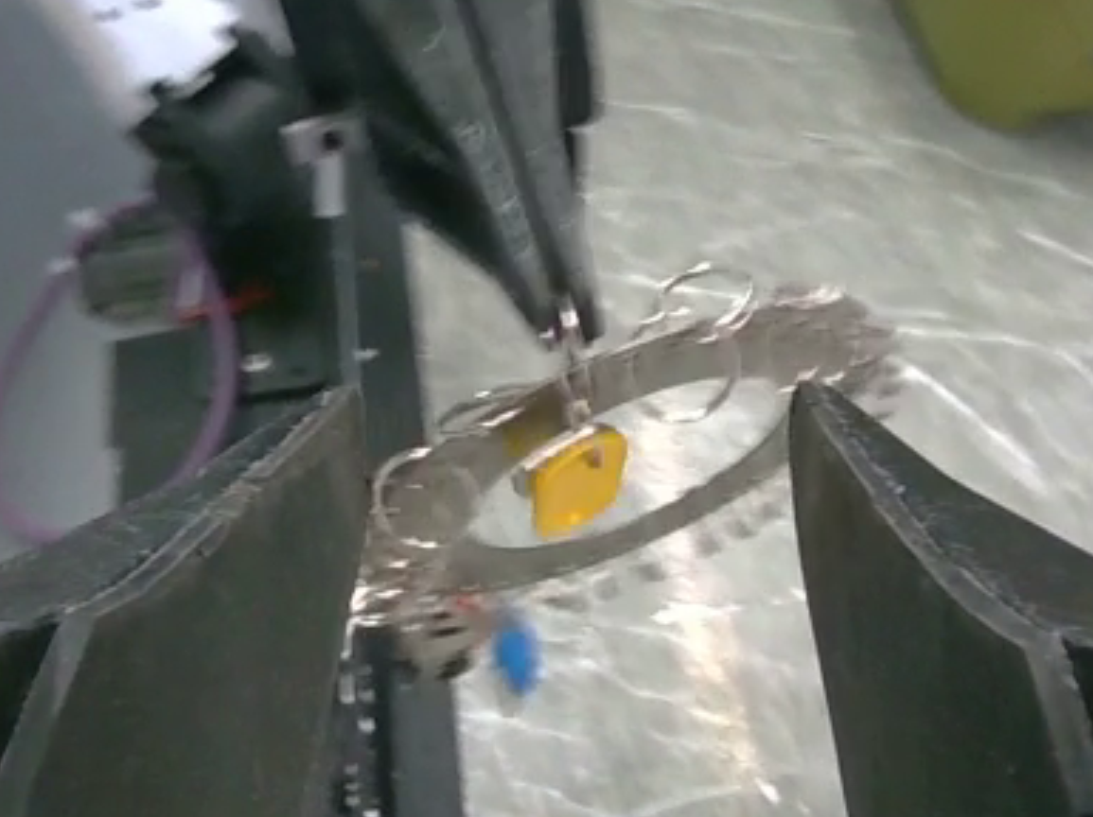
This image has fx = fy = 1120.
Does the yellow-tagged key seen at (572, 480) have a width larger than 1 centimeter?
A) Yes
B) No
A
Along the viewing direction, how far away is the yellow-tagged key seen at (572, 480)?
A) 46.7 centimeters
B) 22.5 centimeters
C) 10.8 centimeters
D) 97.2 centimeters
B
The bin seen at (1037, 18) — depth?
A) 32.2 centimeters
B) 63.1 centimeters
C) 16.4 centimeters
B
